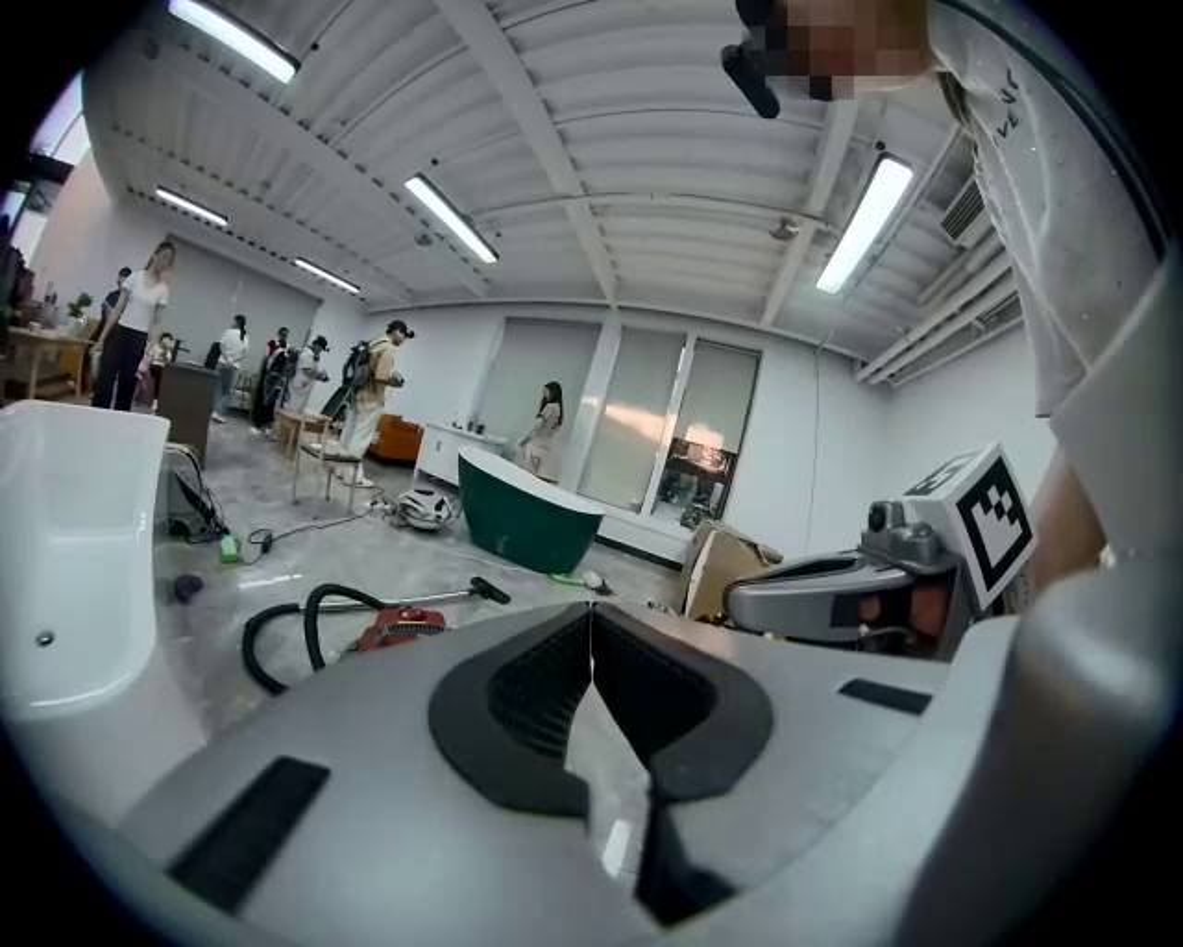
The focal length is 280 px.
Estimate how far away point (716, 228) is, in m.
1.725
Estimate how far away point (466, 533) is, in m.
2.158
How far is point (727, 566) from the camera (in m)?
1.601
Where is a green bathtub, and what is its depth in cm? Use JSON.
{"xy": [527, 520], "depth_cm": 184.5}
